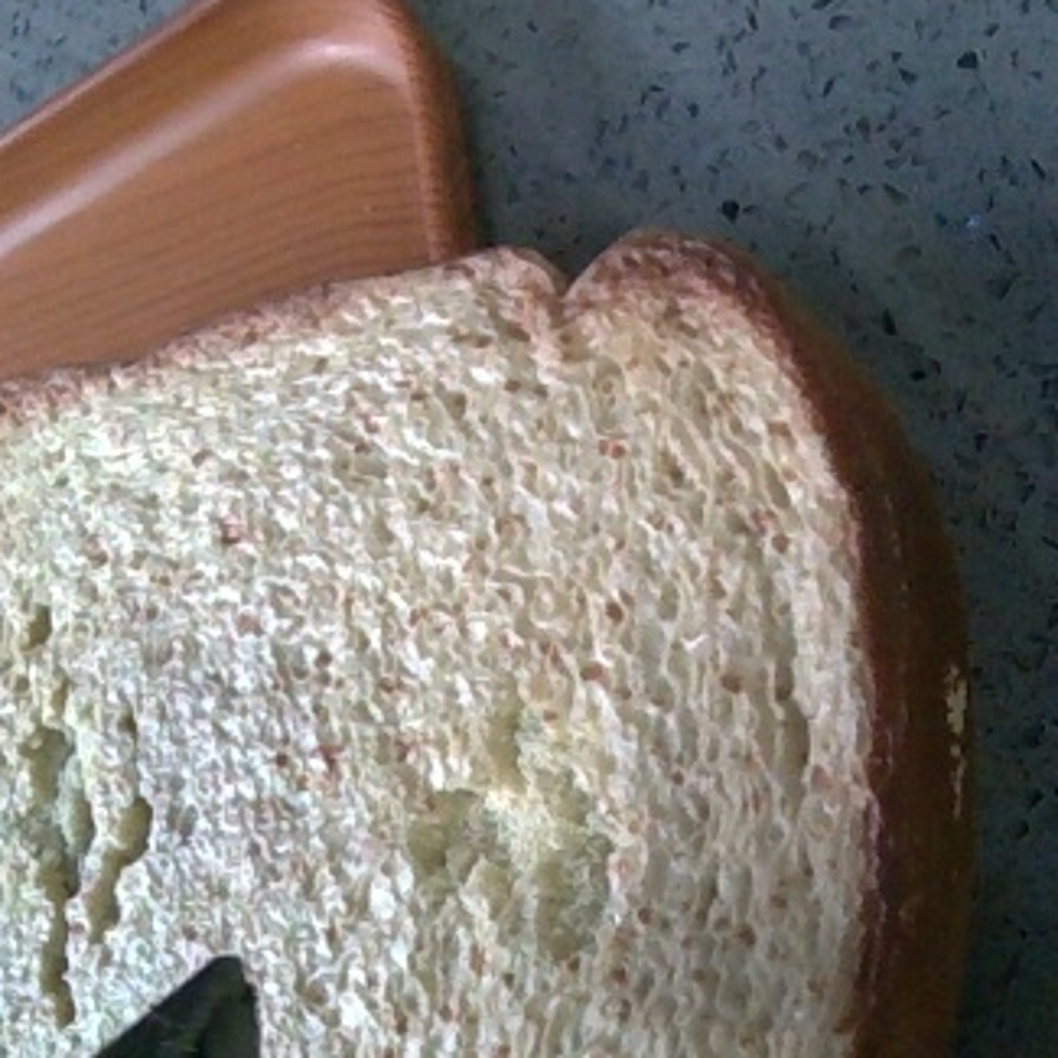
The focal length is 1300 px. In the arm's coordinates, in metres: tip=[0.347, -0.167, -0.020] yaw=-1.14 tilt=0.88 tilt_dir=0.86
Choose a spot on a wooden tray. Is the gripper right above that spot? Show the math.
Wooden tray: pixel (271, 148)
Where the gripper would land: (730, 999)
Error right in the image ≈ -0.083 m
Error up in the image ≈ 0.123 m
Image right, in the arm's axes = (cos(yaw), sin(yaw)) = (cos(-1.14), sin(-1.14)) = (0.418, -0.909)
Image up, in the arm's axes = (-sin(yaw), cos(yaw)) = (0.909, 0.418)
Move = error right · image right + error up · image up = -0.083 · (0.418, -0.909) + 0.123 · (0.909, 0.418) = (0.077, 0.127) m
Target = tip + move = (0.347, -0.167) + (0.077, 0.127) = (0.424, -0.040) m
Distance to move = √(0.077² + 0.127²) = 0.149 m
Lined up (within 0.02 m)? 0.149 ≥ 0.02, so no
